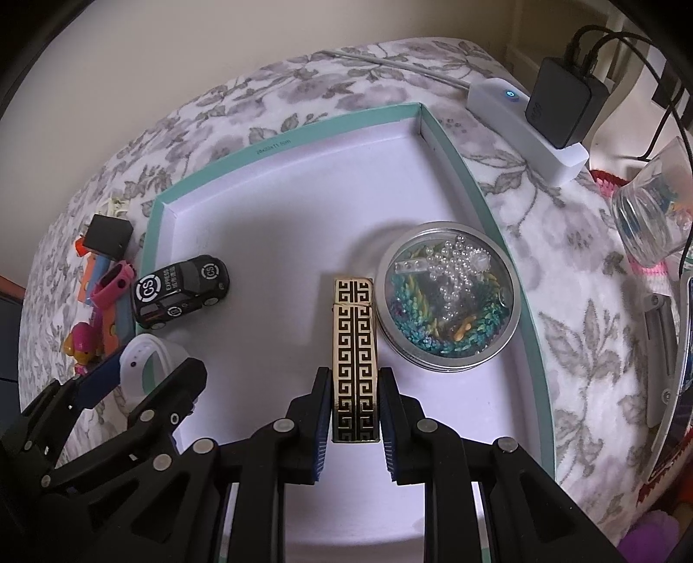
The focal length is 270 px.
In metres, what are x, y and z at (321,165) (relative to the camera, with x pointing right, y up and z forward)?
(-0.022, 0.102, 0.177)

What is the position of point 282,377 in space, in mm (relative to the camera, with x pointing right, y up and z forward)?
(-39, -41, 144)

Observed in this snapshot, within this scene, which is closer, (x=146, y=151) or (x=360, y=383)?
(x=360, y=383)

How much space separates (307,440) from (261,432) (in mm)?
14

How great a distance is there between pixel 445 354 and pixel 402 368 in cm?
3.4

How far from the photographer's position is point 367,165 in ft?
0.558

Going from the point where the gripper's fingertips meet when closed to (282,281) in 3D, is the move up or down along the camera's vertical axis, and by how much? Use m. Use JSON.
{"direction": "up", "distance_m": 0.051}

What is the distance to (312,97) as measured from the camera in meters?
0.208

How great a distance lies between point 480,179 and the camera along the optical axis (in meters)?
0.157

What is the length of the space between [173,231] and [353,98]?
0.205m

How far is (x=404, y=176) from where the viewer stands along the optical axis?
164mm

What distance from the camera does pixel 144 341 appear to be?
11.5 centimetres

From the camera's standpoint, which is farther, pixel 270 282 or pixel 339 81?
pixel 339 81

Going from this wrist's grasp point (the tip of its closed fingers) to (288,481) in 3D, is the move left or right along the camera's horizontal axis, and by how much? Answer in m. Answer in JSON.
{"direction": "left", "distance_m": 0.020}

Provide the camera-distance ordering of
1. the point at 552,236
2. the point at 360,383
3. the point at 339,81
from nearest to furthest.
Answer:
the point at 360,383, the point at 552,236, the point at 339,81

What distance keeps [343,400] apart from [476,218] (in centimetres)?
12.0

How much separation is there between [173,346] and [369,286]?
0.114 m

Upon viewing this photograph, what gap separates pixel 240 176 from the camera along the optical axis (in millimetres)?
181

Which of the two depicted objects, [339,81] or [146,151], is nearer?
[339,81]

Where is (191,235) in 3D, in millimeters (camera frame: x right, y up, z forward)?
(-129, 56, 183)

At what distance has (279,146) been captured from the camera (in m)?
0.166

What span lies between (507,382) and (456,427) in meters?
0.037

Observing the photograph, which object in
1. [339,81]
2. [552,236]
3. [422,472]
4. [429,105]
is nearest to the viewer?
[422,472]

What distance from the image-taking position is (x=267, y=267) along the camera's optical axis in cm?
16.3

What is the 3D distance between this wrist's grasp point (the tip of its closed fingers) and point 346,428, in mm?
29

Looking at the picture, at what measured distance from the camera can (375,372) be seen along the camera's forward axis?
0.370 ft

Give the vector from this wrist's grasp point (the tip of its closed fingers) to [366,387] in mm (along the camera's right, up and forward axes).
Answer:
(5, 1, -19)
